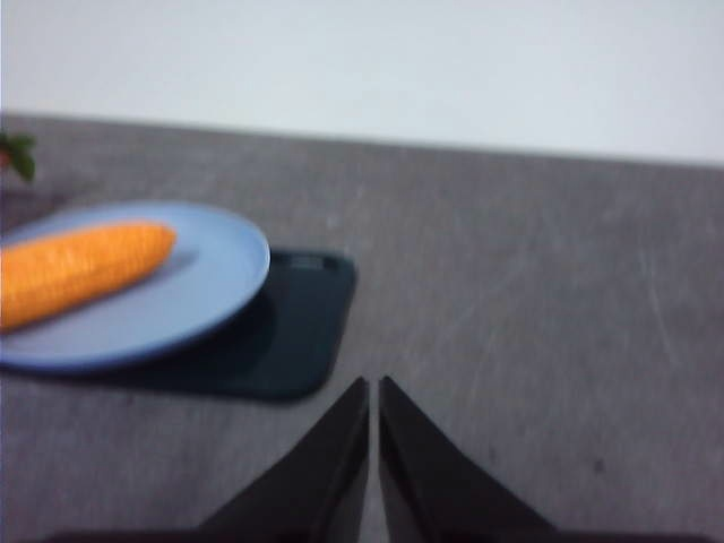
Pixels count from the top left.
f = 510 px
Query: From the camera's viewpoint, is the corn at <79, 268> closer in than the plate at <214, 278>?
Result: yep
